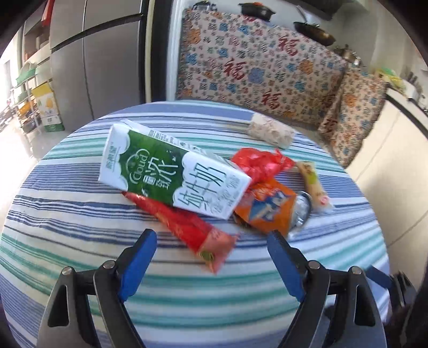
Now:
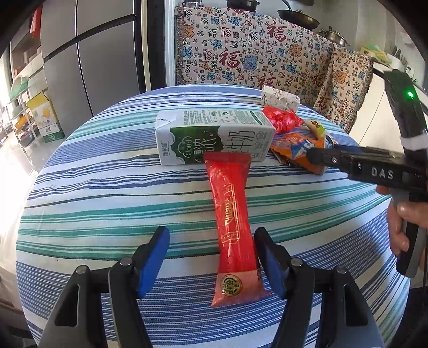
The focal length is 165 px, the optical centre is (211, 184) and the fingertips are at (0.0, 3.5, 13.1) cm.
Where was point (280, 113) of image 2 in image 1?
[258, 156]
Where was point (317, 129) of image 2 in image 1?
[308, 176]
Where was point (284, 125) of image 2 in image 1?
[263, 172]
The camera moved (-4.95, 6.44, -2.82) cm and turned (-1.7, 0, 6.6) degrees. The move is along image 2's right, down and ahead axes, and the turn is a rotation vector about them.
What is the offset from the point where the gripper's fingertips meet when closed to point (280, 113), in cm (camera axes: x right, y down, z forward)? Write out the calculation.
Match in image 1: (258, 156)
Lens distortion: too large to triangulate
Depth ≈ 21.2 cm
Right of the camera ≈ 10.2 cm
Down from the camera ≈ -10.6 cm
Offset = (right, down, depth) − fingertips = (10.2, -10.6, 21.2) − (0.0, 3.5, 13.1) = (10.2, -14.1, 8.1) cm
Would the fingertips close on that exact spot? no
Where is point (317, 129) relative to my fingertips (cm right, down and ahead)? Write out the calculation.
Match in image 1: (308, 176)
Lens distortion: too large to triangulate
Depth ≈ 23.4 cm
Right of the camera ≈ 18.9 cm
Down from the camera ≈ -9.9 cm
Offset = (right, down, depth) − fingertips = (18.9, -9.9, 23.4) − (0.0, 3.5, 13.1) = (18.9, -13.4, 10.3) cm
Would the fingertips close on that exact spot? no
